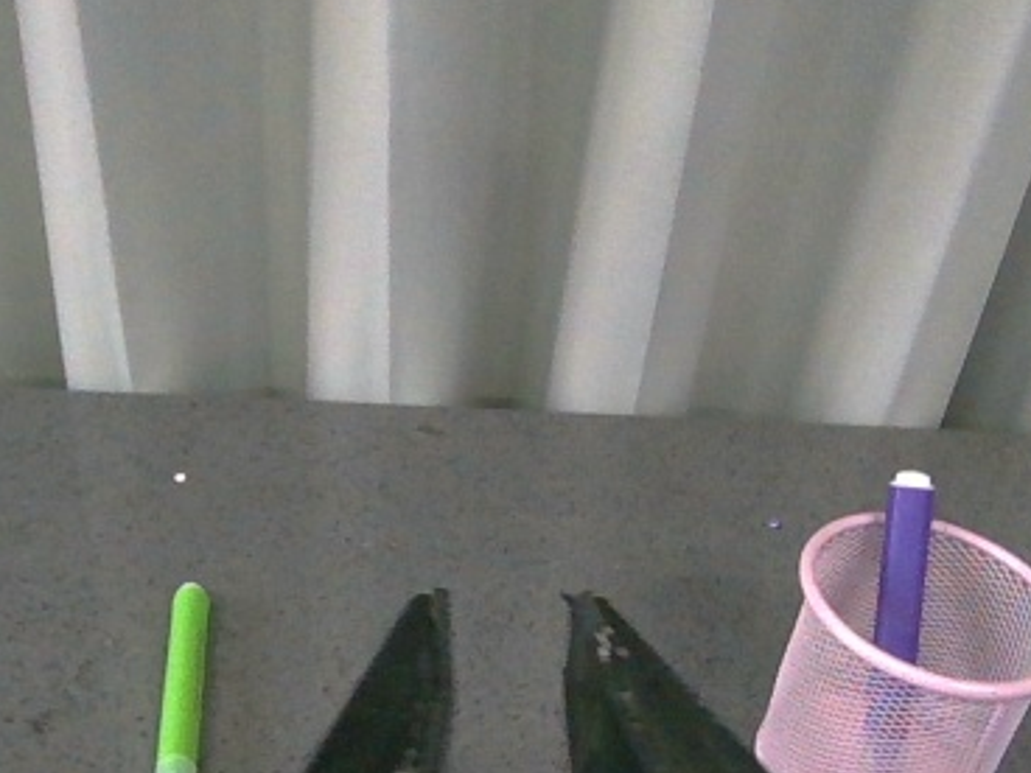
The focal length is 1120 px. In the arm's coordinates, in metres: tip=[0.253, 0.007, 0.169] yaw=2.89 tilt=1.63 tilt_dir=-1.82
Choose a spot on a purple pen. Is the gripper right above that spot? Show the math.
Purple pen: pixel (909, 497)
Where the gripper would land: below the image
Error right in the image ≈ 0.184 m
Error up in the image ≈ 0.265 m
Image right, in the arm's axes = (cos(yaw), sin(yaw)) = (cos(2.89), sin(2.89)) = (-0.969, 0.249)
Image up, in the arm's axes = (-sin(yaw), cos(yaw)) = (-0.249, -0.969)
Move = error right × image right + error up × image up = 0.184 × (-0.969, 0.249) + 0.265 × (-0.249, -0.969) = (-0.244, -0.211) m
Target = tip + move = (0.253, 0.007) + (-0.244, -0.211) = (0.009, -0.204) m
Distance to move = √((-0.244)² + (-0.211)²) = 0.323 m
Lined up (within 0.02 m)? 0.323 ≥ 0.02, so no
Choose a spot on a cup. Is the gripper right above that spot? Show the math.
Cup: pixel (883, 743)
Where the gripper would land: below the image
Error right in the image ≈ 0.165 m
Error up in the image ≈ 0.203 m
Image right, in the arm's axes = (cos(yaw), sin(yaw)) = (cos(2.89), sin(2.89)) = (-0.969, 0.249)
Image up, in the arm's axes = (-sin(yaw), cos(yaw)) = (-0.249, -0.969)
Move = error right × image right + error up × image up = 0.165 × (-0.969, 0.249) + 0.203 × (-0.249, -0.969) = (-0.210, -0.156) m
Target = tip + move = (0.253, 0.007) + (-0.210, -0.156) = (0.043, -0.149) m
Distance to move = √((-0.210)² + (-0.156)²) = 0.262 m
Lined up (within 0.02 m)? 0.262 ≥ 0.02, so no
